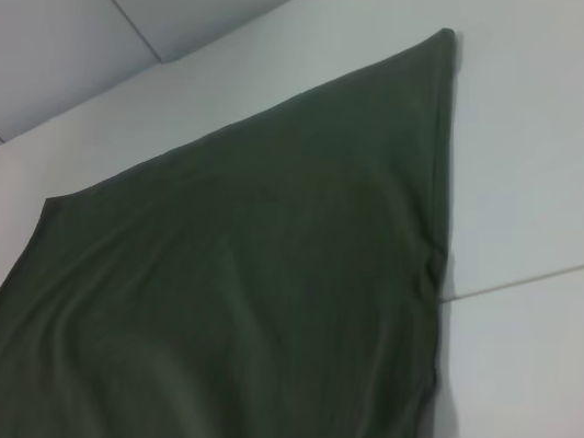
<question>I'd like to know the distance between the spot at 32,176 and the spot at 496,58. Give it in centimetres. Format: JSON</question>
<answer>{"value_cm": 68.9}</answer>
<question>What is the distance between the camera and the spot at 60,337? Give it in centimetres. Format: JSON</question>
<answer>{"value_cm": 60.1}</answer>
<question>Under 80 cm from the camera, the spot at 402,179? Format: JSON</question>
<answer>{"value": true}</answer>
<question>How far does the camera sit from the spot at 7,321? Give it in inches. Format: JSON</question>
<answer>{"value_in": 26.9}</answer>
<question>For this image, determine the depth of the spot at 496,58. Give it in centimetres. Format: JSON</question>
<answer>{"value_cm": 53.4}</answer>
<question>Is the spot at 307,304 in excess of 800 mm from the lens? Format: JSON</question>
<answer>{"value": false}</answer>
